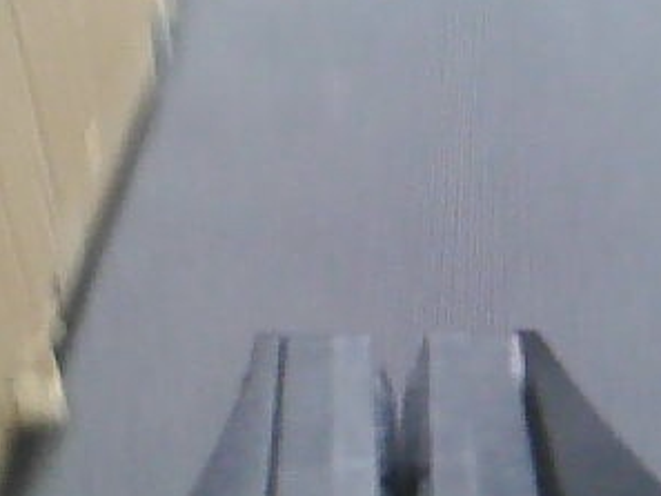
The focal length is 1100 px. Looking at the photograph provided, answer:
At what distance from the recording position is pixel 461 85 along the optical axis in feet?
1.606

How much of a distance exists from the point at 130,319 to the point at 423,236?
0.112 meters

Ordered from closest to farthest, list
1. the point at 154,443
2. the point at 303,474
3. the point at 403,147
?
1. the point at 303,474
2. the point at 154,443
3. the point at 403,147

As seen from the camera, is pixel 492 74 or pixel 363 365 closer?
pixel 363 365

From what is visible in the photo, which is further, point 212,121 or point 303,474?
point 212,121

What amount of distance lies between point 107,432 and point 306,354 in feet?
0.894

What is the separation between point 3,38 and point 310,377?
9.26 inches

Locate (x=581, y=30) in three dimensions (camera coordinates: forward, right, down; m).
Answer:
(0.519, 0.121, -0.105)

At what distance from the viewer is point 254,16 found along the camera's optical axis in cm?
53.5

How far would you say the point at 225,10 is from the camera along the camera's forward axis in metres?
0.541

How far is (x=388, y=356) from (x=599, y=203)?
113mm

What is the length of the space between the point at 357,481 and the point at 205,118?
39.9cm

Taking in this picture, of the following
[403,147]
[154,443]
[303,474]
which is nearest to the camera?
[303,474]

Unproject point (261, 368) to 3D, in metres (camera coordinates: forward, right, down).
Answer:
(0.107, -0.006, 0.011)

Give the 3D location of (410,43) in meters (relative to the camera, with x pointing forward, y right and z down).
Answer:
(0.516, 0.038, -0.097)

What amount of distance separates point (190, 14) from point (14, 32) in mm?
227

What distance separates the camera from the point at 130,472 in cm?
35.6

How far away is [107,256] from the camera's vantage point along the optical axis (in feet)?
1.382

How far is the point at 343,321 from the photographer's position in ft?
1.296

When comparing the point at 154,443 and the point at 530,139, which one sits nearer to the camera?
the point at 154,443

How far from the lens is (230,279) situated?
410 mm

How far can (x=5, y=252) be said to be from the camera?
0.324 meters

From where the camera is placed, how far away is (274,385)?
0.340 ft
